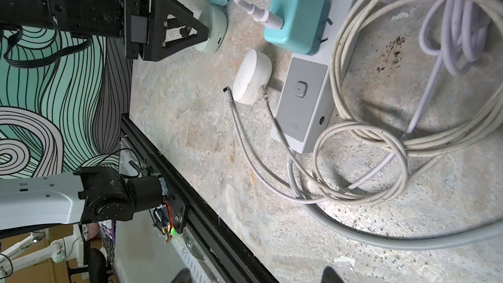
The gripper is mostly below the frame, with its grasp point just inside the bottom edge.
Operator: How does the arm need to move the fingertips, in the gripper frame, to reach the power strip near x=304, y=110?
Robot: 47 mm right, then 26 mm up, then 139 mm forward.
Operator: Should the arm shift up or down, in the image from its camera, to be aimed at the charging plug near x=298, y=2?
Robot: Up.
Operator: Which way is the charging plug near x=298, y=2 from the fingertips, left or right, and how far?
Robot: 31 mm right.
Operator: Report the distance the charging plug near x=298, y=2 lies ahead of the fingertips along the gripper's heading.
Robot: 123 mm.
